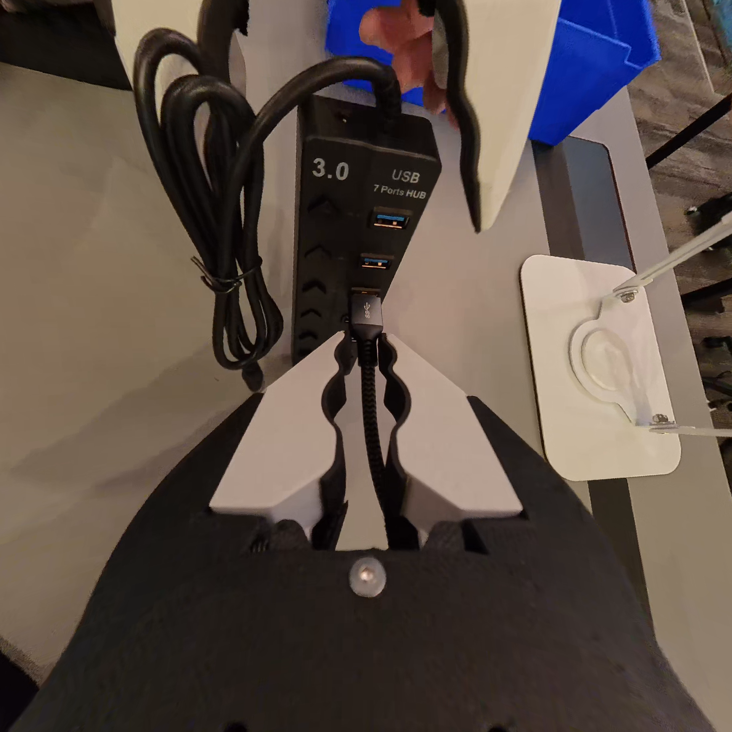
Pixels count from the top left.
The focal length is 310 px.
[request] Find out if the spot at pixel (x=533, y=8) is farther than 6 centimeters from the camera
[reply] Yep
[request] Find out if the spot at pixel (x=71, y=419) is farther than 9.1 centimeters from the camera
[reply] Yep
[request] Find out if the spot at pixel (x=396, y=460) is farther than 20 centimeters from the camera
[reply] Nope
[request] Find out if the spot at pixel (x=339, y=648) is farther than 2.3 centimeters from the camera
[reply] Yep
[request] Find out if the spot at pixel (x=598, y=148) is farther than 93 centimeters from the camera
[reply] Nope
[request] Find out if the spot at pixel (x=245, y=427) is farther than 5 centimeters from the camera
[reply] Yep
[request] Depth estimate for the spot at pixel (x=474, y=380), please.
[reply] Roughly 28.0 centimeters from the viewpoint.
